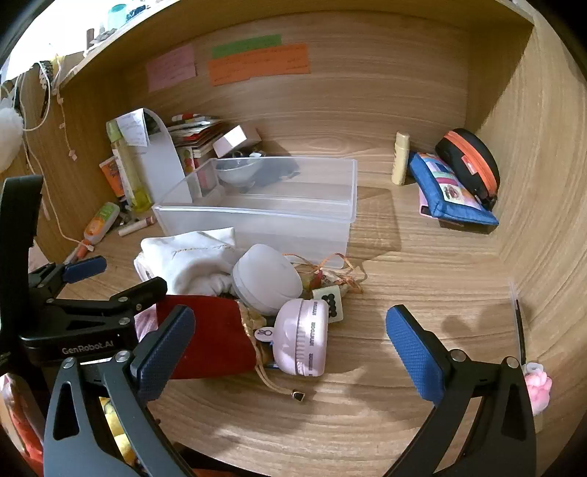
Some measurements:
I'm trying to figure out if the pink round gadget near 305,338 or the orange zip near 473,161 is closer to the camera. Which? the pink round gadget
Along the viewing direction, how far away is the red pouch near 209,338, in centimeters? roughly 15.1 cm
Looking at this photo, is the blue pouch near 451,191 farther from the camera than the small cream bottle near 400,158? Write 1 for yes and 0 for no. 0
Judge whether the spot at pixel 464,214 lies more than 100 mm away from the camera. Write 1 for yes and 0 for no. 1
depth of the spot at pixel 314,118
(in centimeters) roughly 39.1 cm
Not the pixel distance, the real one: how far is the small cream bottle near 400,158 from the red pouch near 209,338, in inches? roughly 15.6 in
